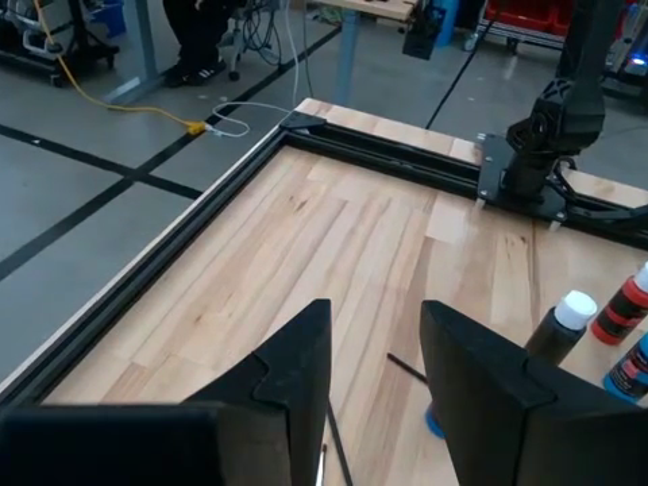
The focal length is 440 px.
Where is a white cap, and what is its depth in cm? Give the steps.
Location: (575, 309)
Endpoints: (563, 326), (586, 296)
Span in the image = √((586 - 563)² + (326 - 296)²) = 38 px
Physical span ≈ 3.2 cm
Distance from the camera = focal length · physical span / span in the image = 440 · 3.2 / 38 = 37.1 cm
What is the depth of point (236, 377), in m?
0.067
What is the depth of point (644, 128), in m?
3.115
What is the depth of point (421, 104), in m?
2.903
